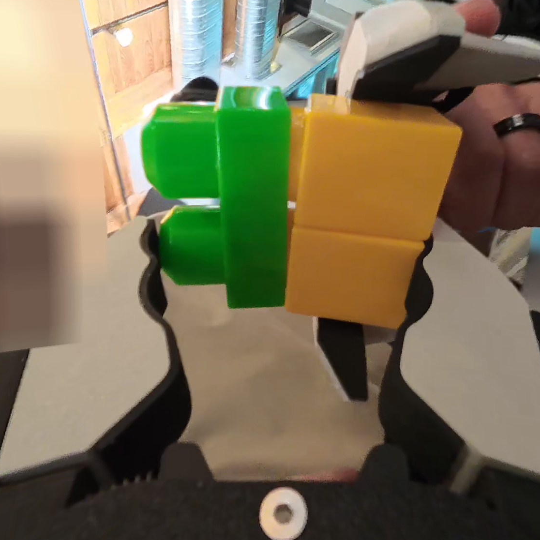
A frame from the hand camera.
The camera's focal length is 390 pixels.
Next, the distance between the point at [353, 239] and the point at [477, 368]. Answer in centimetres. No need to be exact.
Looks like 5 cm.
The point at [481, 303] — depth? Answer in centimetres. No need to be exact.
Approximately 9 cm.
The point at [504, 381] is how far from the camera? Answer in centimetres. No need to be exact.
Its depth is about 7 cm.
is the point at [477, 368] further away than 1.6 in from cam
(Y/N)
Y
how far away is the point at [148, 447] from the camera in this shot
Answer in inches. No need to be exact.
That's 3 in.
